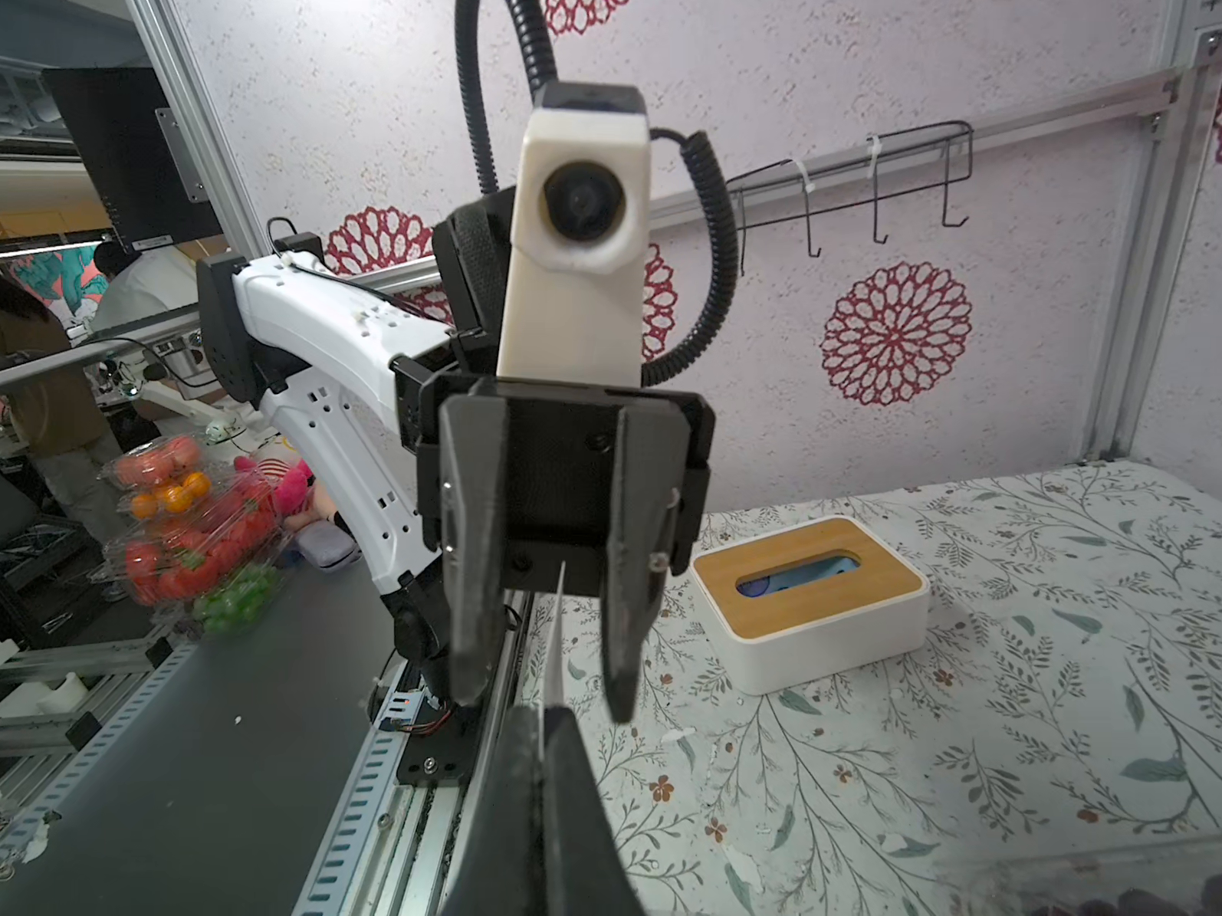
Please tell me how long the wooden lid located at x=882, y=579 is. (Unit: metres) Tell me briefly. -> Around 0.170 meters long.
